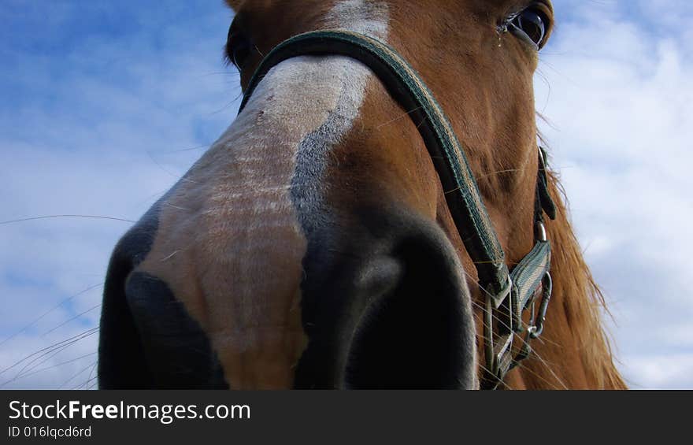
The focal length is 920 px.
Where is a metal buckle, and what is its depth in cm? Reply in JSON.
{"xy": [542, 308], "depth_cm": 64.3}
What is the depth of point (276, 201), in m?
0.417
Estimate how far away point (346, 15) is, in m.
0.538
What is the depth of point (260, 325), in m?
0.401
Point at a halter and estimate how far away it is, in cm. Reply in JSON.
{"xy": [459, 199], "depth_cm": 50.2}
